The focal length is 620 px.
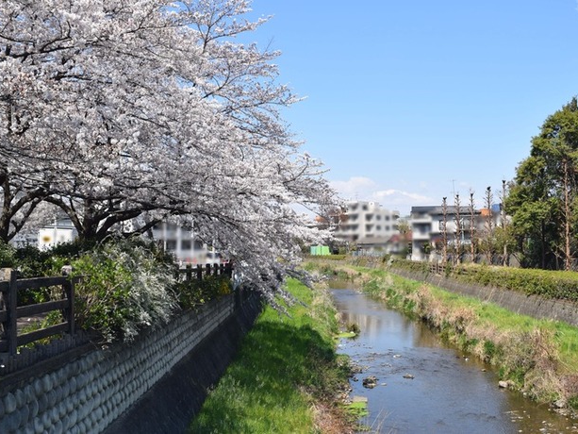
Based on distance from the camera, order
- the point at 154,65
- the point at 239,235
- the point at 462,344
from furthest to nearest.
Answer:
1. the point at 462,344
2. the point at 239,235
3. the point at 154,65

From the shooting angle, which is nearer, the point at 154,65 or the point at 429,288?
the point at 154,65

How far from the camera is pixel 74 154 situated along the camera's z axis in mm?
9212

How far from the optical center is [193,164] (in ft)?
33.7

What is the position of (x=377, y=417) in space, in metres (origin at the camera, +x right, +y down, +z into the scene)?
(2.25, 5.09, 15.61)

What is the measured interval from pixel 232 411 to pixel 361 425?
4218mm

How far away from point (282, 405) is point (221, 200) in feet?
15.8

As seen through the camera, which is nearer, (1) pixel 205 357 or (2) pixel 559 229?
(1) pixel 205 357

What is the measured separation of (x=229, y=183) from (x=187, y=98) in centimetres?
178

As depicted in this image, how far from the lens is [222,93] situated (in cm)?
1509

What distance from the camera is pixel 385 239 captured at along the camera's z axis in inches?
2138

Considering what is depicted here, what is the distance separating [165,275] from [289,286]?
29488 millimetres

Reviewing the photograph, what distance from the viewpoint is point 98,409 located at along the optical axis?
7.82 metres

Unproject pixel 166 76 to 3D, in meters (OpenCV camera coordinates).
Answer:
(-2.15, -2.46, 10.84)

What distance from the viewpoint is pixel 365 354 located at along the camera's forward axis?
2462cm

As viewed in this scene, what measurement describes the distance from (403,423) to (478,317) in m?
11.8

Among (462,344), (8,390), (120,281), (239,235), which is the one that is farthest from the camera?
(462,344)

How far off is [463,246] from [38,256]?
51.0m

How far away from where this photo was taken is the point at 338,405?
1601 centimetres

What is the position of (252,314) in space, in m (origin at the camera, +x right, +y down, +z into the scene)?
(-1.40, 3.72, 23.48)

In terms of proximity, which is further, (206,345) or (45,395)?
(206,345)

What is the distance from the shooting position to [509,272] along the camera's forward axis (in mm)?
31321

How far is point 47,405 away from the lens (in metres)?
6.45
